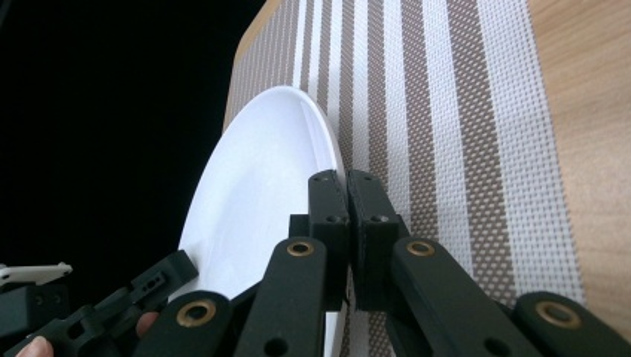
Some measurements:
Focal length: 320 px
- In this picture, how far from the camera is the plate near (253, 201)?
- 22.4 cm
- Which one's further back, the surface at (212, 173) or the surface at (551, 42)?
- the surface at (212, 173)
- Is the surface at (557, 220) nearer the camera than the surface at (273, 182), or is it the reverse?
- the surface at (557, 220)
